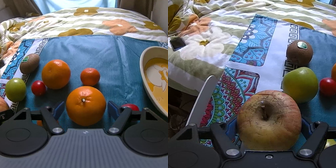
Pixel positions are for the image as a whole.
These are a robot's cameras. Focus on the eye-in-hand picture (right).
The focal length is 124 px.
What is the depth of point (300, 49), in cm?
20.7
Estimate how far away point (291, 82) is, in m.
0.165
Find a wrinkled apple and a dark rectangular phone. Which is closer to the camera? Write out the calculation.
Wrinkled apple: at (269, 120), depth ≈ 11.3 cm
Dark rectangular phone: at (177, 44), depth ≈ 52.0 cm
Comparison: 11.3 < 52.0
Answer: wrinkled apple
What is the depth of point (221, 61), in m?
0.465
